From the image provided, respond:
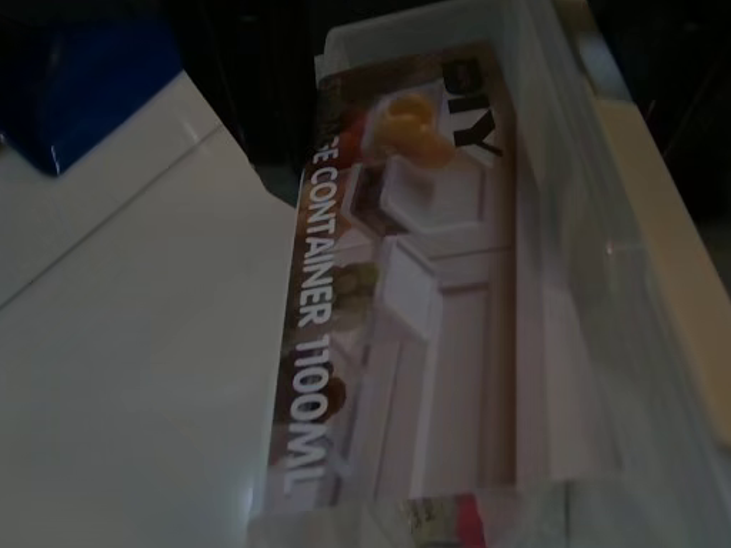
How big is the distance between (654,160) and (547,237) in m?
0.02

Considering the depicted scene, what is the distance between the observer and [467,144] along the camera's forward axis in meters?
0.09

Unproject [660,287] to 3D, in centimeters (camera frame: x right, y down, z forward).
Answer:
(3.4, 0.2, 6.5)

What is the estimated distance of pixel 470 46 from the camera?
0.352 ft

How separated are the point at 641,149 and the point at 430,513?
52 mm

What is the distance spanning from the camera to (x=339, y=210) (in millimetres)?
90

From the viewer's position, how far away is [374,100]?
0.10 meters

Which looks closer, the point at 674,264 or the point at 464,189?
the point at 674,264

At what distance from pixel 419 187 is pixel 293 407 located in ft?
0.13

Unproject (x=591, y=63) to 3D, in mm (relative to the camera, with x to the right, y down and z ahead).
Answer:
(32, -30, 80)

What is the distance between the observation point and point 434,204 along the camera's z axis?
89 millimetres

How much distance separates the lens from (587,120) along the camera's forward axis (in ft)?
0.25

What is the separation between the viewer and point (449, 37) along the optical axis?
0.12 meters

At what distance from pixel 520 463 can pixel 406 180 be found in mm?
45

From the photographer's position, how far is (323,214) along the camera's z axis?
0.296 ft

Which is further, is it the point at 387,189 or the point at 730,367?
the point at 387,189

